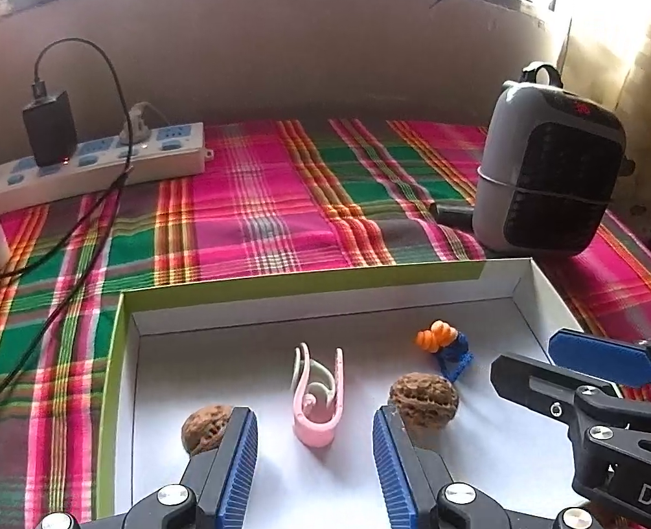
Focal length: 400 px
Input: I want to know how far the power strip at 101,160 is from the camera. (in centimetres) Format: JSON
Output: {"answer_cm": 32}
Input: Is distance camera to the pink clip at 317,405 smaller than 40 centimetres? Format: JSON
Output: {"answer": true}
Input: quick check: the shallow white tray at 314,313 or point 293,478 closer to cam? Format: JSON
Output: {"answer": "point 293,478"}
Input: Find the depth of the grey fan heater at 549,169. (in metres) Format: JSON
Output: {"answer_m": 0.24}
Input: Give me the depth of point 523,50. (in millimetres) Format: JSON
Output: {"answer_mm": 538}
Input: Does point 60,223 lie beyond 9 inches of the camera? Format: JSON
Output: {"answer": true}
